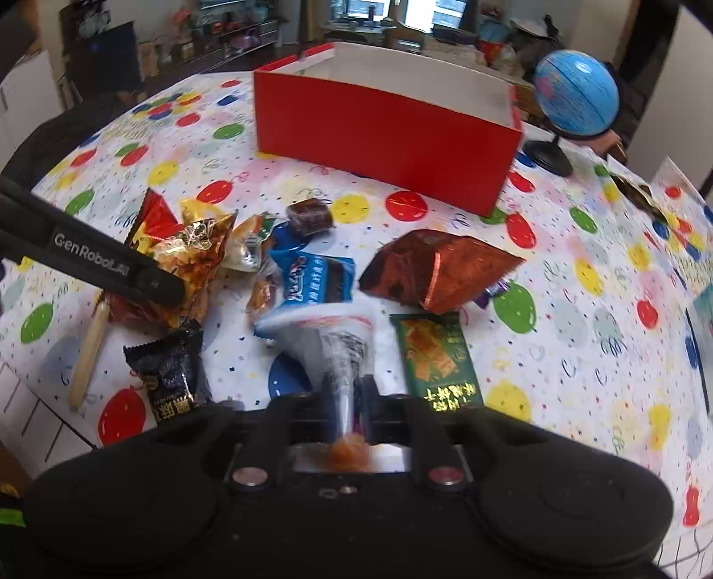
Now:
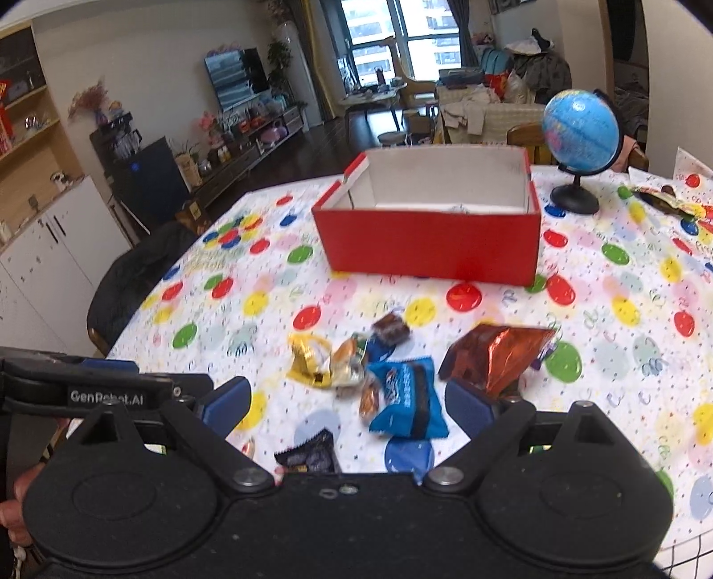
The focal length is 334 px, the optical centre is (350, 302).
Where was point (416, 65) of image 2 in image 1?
[411, 13]
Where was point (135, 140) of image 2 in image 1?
[103, 21]
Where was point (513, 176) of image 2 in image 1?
[490, 108]
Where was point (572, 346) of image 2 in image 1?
[527, 292]
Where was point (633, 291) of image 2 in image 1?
[598, 261]
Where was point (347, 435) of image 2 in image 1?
[226, 338]
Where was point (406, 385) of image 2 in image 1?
[315, 280]
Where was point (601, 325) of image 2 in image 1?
[561, 282]
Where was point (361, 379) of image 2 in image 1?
[257, 266]
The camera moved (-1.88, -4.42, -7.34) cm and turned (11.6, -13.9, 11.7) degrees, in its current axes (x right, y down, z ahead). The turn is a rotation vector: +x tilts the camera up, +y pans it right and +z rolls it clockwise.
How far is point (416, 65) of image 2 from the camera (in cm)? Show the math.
Same point in image 1: (411, 13)
Lens distortion: too large to triangulate
Depth by eye ≈ 392.5 cm
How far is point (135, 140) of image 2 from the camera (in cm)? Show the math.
Same point in image 1: (103, 21)
Lens distortion: too large to triangulate
Depth by eye ≈ 200.6 cm
